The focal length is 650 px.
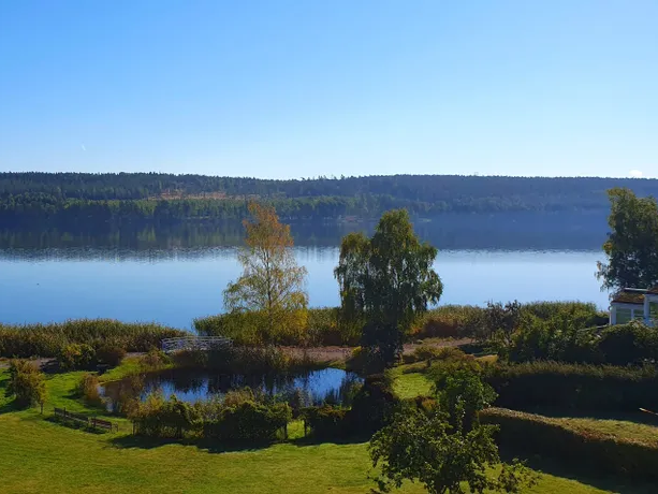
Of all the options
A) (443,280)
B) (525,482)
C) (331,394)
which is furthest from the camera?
(443,280)

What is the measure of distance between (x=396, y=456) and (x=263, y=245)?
24.0 meters

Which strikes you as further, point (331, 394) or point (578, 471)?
point (331, 394)

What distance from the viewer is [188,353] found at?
3250 cm

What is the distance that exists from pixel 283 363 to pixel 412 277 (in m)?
7.76

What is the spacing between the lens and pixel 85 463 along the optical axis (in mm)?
16952

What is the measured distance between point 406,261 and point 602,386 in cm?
1379

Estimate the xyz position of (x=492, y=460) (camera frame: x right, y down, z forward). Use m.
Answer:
(2.76, 3.61, 11.01)

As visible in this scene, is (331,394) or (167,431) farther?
(331,394)

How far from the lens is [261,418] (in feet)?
66.1

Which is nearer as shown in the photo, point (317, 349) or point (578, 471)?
point (578, 471)

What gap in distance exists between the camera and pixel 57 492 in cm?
1476

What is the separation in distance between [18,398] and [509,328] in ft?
80.2

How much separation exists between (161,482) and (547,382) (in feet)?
41.9

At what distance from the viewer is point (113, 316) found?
54593mm

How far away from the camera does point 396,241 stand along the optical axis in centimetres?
3272

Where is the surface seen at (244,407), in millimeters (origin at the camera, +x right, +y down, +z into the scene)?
(-2646, 5009, 20265)

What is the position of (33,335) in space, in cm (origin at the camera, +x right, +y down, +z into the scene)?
(-1530, 459, 3366)

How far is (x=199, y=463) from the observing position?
1741 cm

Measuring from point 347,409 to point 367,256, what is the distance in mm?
12946

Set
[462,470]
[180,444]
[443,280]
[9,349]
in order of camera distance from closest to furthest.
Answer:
[462,470]
[180,444]
[9,349]
[443,280]

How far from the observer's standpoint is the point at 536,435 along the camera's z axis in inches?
683

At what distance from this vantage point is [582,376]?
21062 millimetres
